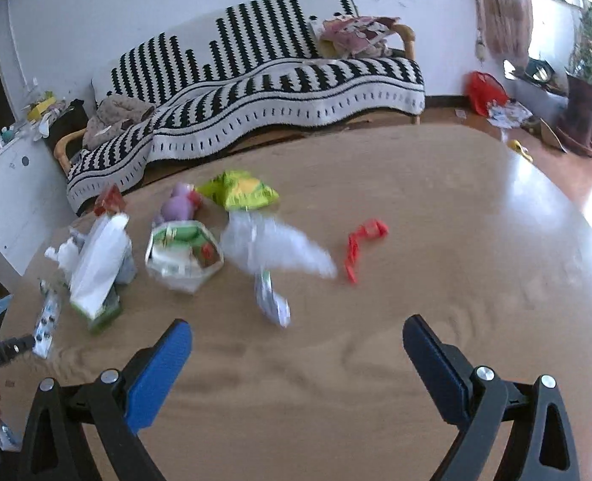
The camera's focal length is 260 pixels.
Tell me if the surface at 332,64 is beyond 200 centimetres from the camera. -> nope
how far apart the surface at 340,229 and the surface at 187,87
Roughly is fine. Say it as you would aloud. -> one hundred thirty-two centimetres
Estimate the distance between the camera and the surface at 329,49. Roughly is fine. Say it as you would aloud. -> one hundred five centimetres
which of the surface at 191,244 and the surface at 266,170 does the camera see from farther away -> the surface at 266,170
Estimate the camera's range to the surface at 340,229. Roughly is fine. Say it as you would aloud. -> twenty-seven centimetres
